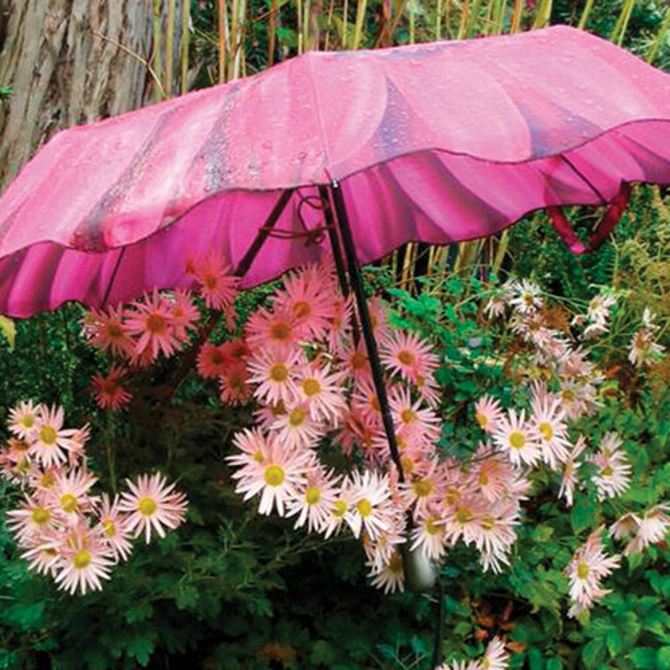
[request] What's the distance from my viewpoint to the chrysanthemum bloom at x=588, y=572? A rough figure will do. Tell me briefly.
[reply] The depth at the chrysanthemum bloom at x=588, y=572 is 148 cm.
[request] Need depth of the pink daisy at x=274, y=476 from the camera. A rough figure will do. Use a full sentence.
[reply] Seen from the camera, the pink daisy at x=274, y=476 lies at a depth of 129 cm.
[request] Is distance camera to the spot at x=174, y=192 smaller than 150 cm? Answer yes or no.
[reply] Yes
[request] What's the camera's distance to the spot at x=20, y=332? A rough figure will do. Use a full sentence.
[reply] Seen from the camera, the spot at x=20, y=332 lies at a depth of 185 cm.
